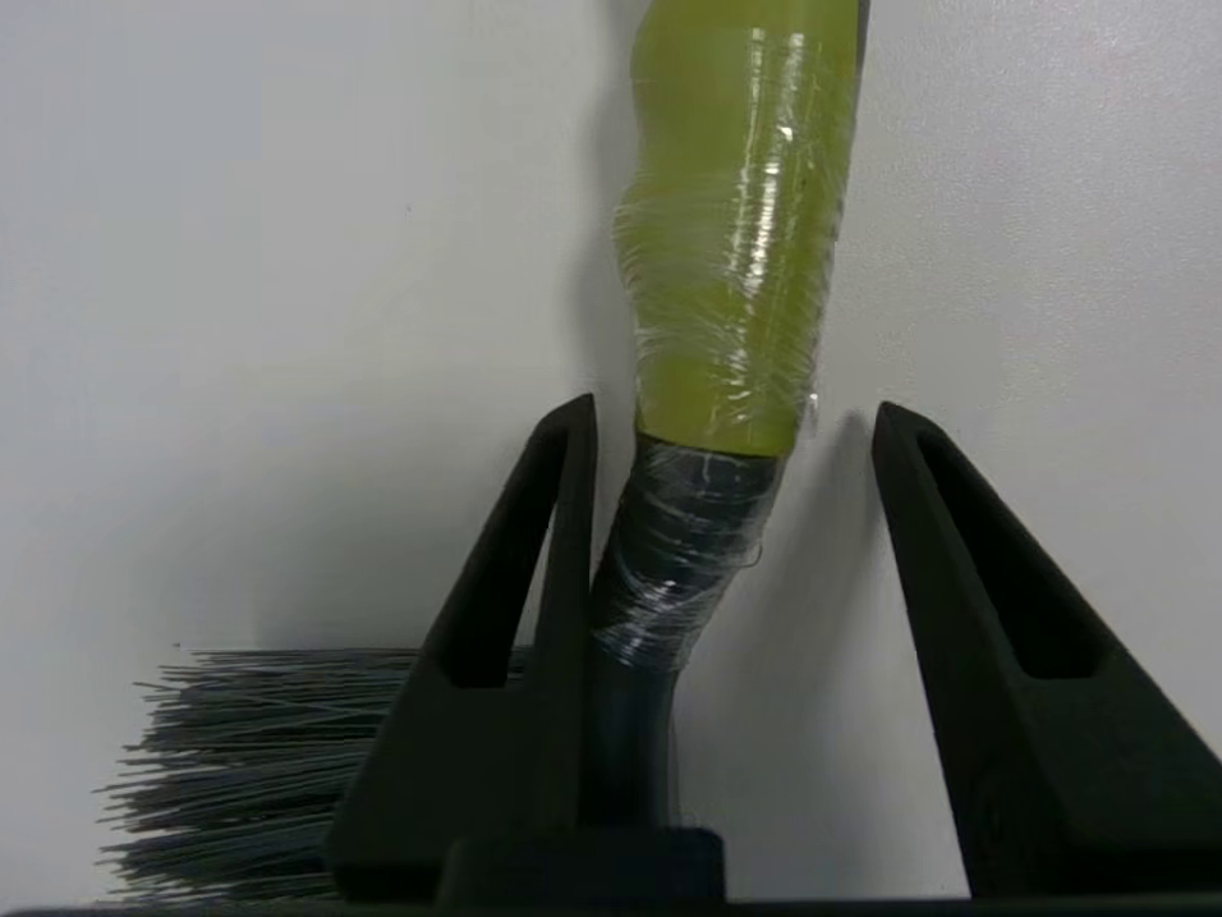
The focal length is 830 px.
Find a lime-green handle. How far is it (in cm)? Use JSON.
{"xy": [742, 58], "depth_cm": 9.9}
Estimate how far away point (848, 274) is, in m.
0.13
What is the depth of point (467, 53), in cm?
12.7
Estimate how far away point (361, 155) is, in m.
0.13
